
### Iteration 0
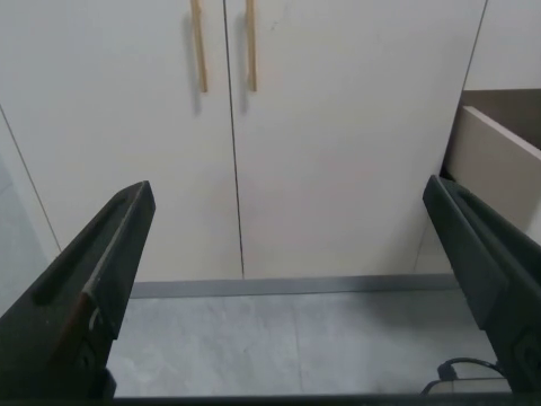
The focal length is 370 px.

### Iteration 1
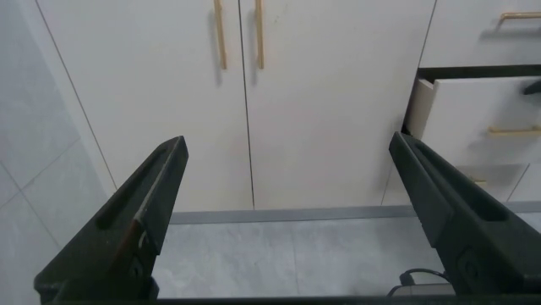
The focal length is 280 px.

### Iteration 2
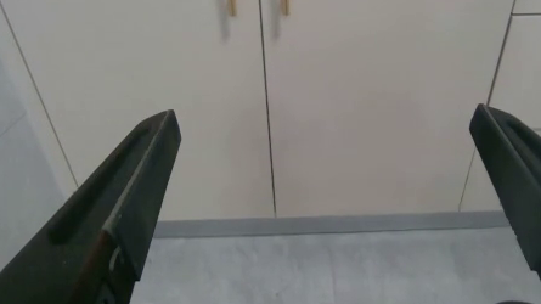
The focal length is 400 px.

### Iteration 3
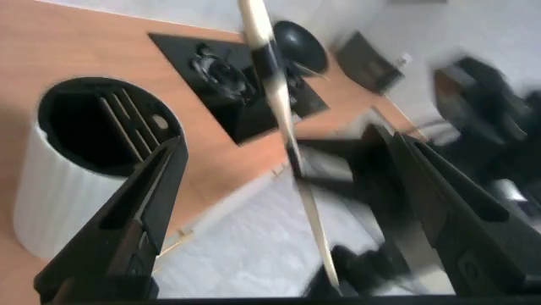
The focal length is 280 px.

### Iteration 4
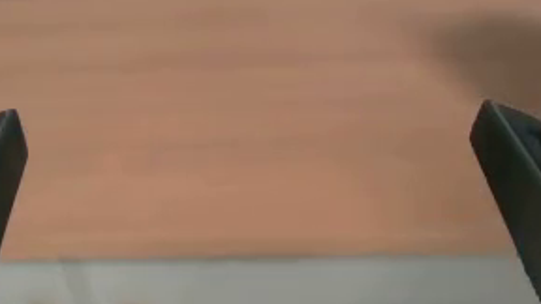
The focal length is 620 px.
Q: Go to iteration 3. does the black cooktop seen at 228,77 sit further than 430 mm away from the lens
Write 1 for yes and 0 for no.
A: 1
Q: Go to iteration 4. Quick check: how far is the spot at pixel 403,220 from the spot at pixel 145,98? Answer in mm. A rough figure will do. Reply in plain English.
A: ~241 mm
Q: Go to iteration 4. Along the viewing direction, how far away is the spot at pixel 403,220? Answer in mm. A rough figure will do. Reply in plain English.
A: That's 411 mm.
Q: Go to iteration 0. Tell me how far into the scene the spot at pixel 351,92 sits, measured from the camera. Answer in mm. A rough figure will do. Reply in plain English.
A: About 608 mm from the camera.
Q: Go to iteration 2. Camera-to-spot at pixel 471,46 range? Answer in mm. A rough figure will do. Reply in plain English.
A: Roughly 613 mm from the viewpoint.
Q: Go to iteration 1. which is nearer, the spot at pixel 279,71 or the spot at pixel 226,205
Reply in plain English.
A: The spot at pixel 279,71 is nearer the lens.
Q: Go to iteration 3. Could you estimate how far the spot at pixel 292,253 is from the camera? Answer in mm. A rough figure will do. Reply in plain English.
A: It's about 1698 mm away.
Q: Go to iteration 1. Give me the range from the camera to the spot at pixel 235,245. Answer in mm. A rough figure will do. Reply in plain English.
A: Looks like 894 mm.
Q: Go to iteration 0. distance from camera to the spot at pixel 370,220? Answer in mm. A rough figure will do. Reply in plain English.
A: Roughly 771 mm from the viewpoint.
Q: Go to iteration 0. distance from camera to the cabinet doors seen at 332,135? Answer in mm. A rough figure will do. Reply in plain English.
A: Close to 653 mm.
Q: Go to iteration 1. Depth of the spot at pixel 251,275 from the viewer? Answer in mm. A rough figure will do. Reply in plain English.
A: 823 mm, roughly.
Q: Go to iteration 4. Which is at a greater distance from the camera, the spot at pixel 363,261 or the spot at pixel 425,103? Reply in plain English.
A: The spot at pixel 425,103.
